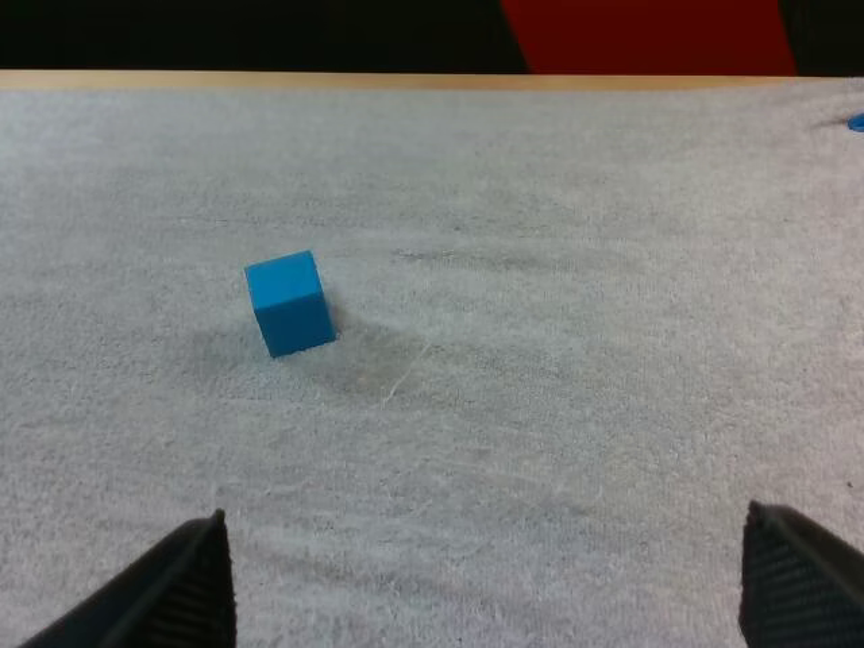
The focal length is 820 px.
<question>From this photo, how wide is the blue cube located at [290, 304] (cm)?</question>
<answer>3.9 centimeters</answer>
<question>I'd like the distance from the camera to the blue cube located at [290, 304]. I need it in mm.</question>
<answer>461 millimeters</answer>
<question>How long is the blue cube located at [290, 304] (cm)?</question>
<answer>5.6 centimeters</answer>
